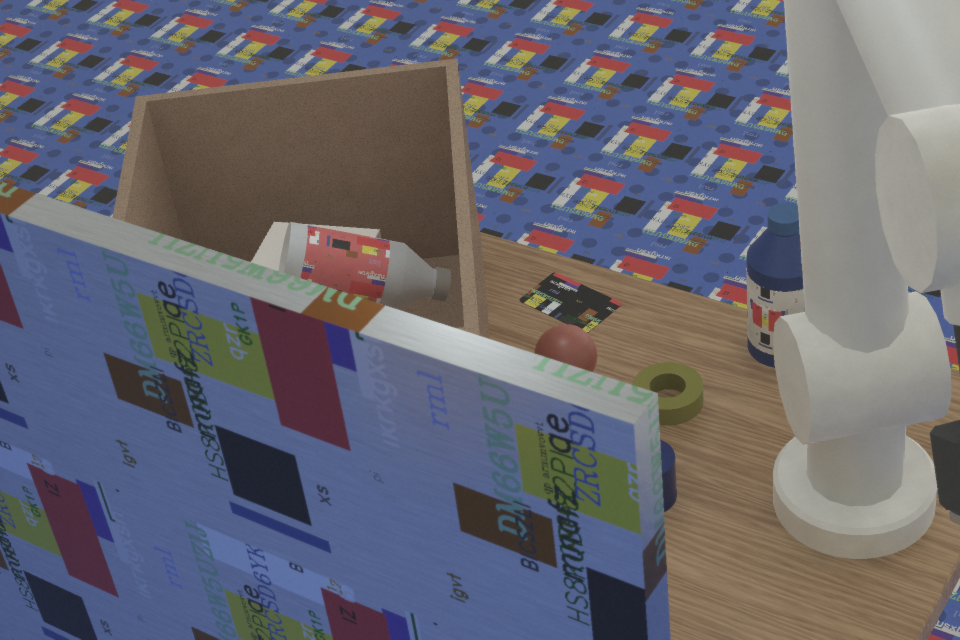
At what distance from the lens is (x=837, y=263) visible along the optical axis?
1.244 meters

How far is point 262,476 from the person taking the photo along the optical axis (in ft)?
2.773

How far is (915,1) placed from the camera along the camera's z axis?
100.0 cm

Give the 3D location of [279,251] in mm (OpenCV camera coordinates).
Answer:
(-185, -63, 1596)

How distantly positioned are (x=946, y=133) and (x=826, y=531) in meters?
0.511

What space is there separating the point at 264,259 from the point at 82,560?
609 millimetres

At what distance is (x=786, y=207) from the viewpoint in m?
1.481

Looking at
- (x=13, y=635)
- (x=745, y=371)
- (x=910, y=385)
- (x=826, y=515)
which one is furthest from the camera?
(x=745, y=371)

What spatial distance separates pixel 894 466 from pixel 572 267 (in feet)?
1.470

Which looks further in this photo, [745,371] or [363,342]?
[745,371]

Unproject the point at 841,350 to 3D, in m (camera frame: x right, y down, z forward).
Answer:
(0.266, 0.022, 1.271)

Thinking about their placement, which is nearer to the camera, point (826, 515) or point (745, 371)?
point (826, 515)

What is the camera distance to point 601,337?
160.4 centimetres

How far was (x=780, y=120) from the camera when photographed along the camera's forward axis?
3.222 m

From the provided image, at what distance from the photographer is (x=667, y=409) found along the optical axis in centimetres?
149.2

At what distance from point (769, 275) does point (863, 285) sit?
23.9cm

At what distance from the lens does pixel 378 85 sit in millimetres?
1592
